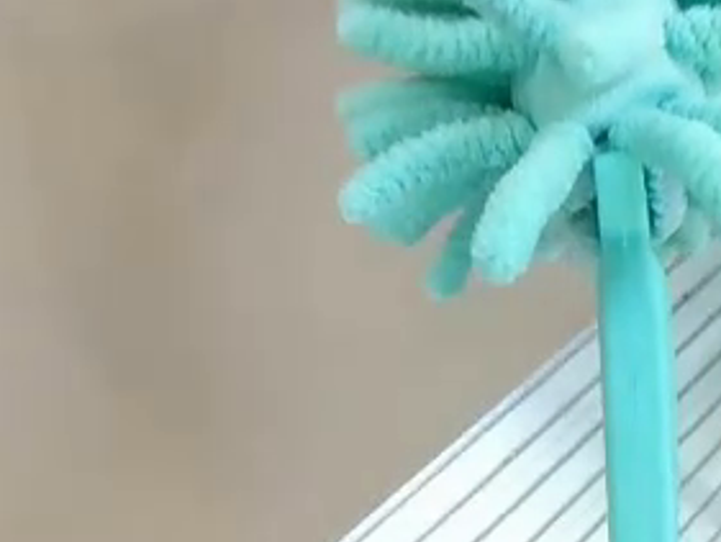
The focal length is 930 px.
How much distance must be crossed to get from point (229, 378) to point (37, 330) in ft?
0.327

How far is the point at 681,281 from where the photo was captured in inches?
29.56

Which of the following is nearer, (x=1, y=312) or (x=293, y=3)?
(x=1, y=312)

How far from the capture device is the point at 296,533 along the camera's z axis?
0.461m

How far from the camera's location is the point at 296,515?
0.463 m

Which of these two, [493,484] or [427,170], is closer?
[427,170]

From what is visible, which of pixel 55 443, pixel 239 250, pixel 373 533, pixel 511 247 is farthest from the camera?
pixel 373 533

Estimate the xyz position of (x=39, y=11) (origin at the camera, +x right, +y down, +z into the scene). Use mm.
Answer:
(-171, -138, 461)

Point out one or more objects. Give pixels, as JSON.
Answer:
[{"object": "teal duster", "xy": [588, 6]}]

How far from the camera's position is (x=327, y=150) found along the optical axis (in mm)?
505

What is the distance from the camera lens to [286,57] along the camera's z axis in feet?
1.658

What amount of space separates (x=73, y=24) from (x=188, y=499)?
0.820 feet

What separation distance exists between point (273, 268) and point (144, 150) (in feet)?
0.297

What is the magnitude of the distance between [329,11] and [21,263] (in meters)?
0.217

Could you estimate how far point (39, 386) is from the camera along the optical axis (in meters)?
0.432

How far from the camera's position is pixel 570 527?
67.6 centimetres

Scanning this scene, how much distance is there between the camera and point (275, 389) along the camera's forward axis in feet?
1.548

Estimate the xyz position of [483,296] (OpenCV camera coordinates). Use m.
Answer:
(0.069, 0.014, 0.522)
